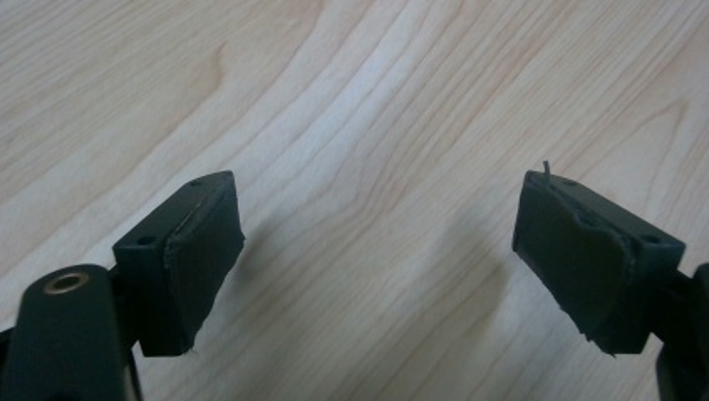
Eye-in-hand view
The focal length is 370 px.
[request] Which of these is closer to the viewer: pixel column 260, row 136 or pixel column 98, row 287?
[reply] pixel column 98, row 287
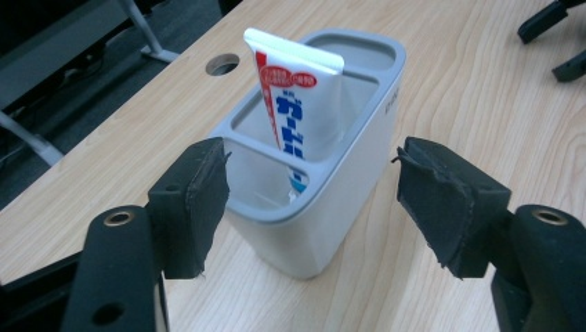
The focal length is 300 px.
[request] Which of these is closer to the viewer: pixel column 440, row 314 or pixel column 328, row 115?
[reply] pixel column 328, row 115
